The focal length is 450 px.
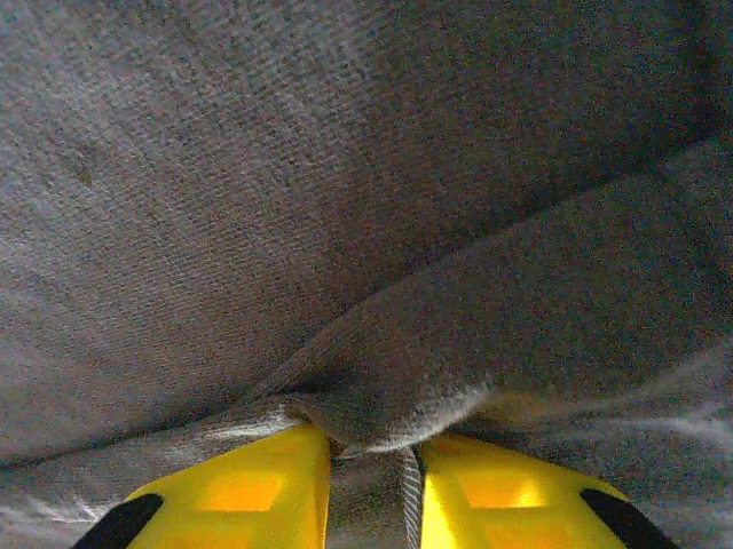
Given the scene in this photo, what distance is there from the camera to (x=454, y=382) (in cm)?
7.0

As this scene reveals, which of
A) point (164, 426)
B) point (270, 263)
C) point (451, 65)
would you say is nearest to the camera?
point (451, 65)

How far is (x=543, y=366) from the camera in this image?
66 mm

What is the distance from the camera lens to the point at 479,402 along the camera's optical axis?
70mm

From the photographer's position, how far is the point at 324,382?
8.1 cm

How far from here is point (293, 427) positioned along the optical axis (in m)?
0.086

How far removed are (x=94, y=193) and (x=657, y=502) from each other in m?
0.115

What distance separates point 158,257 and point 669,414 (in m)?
0.091

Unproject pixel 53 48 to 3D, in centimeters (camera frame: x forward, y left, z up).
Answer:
(6.2, 4.3, 3.2)

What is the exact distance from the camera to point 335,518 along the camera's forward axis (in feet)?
0.336

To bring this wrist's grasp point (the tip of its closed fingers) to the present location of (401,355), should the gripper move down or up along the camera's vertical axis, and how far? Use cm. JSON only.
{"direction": "up", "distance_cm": 2.2}

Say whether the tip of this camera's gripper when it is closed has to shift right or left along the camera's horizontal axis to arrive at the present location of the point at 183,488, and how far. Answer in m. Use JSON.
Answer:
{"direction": "left", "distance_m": 0.027}

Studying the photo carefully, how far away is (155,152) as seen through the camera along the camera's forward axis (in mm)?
68

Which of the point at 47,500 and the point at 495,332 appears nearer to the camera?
the point at 495,332

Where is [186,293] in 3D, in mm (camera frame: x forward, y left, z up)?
(82, 32, -3)

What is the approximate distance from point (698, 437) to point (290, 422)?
0.235 feet

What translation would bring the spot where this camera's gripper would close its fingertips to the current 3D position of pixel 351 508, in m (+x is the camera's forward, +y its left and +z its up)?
(0.007, 0.004, -0.017)

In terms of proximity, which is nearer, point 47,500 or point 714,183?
point 714,183

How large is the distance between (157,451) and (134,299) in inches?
1.57

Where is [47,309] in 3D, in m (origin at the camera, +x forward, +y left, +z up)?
(0.091, 0.064, -0.007)

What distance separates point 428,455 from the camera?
7.4cm

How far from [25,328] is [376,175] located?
0.276 ft

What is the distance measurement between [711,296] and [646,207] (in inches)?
0.60

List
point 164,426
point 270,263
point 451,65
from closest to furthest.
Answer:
point 451,65 < point 270,263 < point 164,426

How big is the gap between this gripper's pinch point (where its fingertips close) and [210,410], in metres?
0.035

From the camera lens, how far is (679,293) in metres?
0.061
